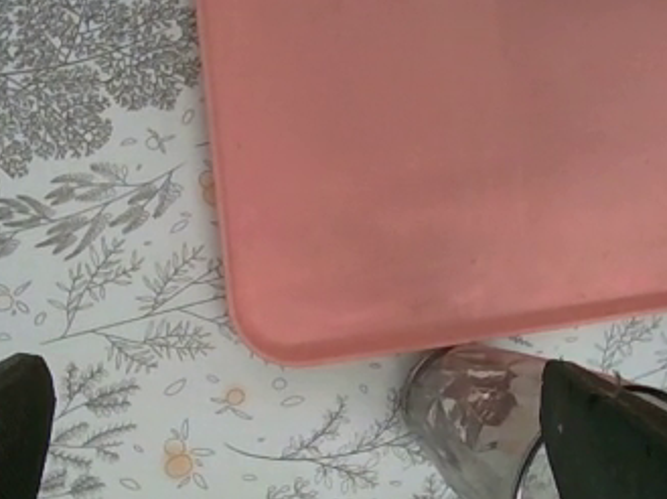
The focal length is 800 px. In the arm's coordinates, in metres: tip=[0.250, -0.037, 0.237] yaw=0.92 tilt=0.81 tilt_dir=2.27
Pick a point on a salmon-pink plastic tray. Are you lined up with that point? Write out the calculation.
Salmon-pink plastic tray: at (522, 74)
Where the gripper would land if lowered vertically: (187, 273)
Error right in the image ≈ 0.167 m
Error up in the image ≈ 0.097 m
Image right, in the arm's axes = (cos(yaw), sin(yaw)) = (cos(0.92), sin(0.92)) = (0.606, 0.796)
Image up, in the arm's axes = (-sin(yaw), cos(yaw)) = (-0.796, 0.606)
Move = error right × image right + error up × image up = 0.167 × (0.606, 0.796) + 0.097 × (-0.796, 0.606) = (0.024, 0.192) m
Goal = tip + move = (0.250, -0.037) + (0.024, 0.192) = (0.274, 0.155) m
Length of the move = √(0.024² + 0.192²) = 0.193 m
Lined up (within 0.02 m)? 0.193 ≥ 0.02, so no
